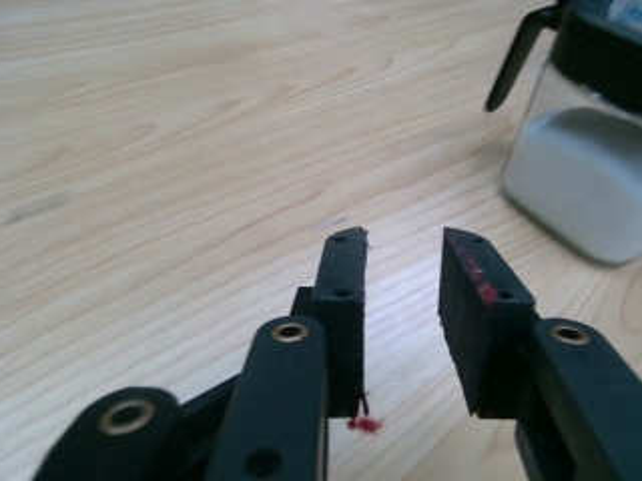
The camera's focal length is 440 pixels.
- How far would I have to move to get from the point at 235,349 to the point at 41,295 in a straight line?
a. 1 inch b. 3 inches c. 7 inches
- b
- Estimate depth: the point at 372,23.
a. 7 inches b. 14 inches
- b
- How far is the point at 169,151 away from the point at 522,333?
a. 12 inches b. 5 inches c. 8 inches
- c
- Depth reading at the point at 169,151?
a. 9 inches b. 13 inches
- a
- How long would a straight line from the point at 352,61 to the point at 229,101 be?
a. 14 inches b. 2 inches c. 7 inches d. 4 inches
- d
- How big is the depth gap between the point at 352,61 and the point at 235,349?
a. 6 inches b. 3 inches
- a
